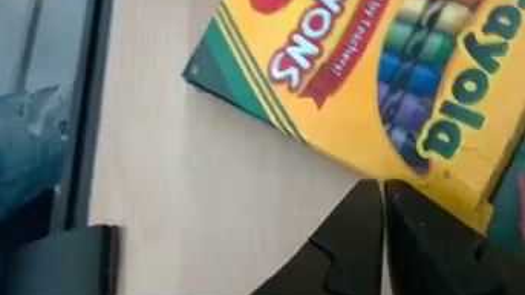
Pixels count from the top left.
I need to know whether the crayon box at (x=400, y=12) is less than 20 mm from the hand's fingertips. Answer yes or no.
no
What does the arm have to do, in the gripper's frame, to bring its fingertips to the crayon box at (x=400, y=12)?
right: 5 mm, up: 37 mm and forward: 23 mm
